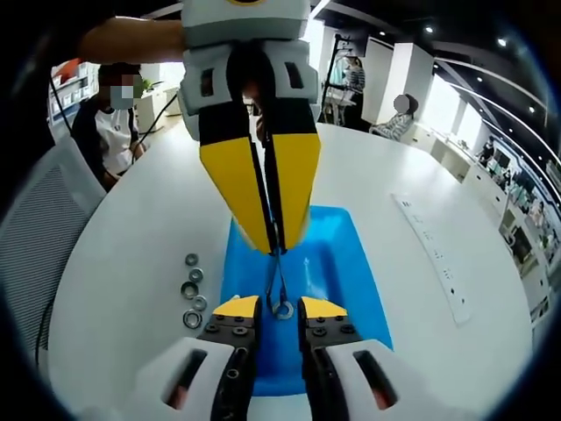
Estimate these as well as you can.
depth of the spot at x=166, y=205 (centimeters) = 23.8
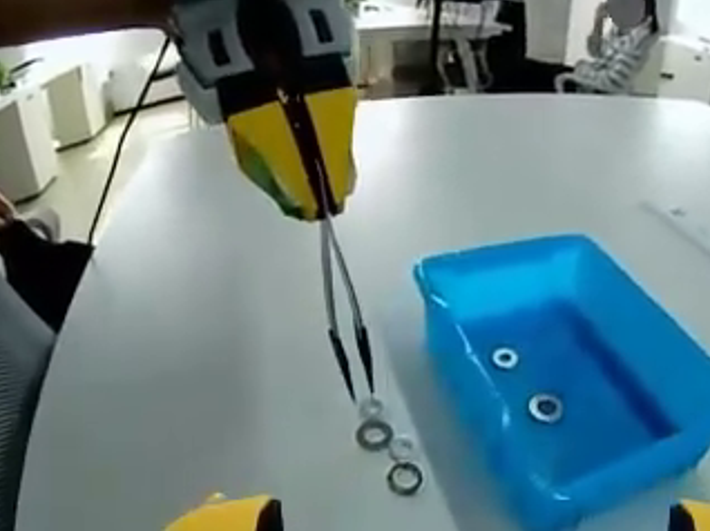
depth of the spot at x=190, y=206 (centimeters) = 49.2
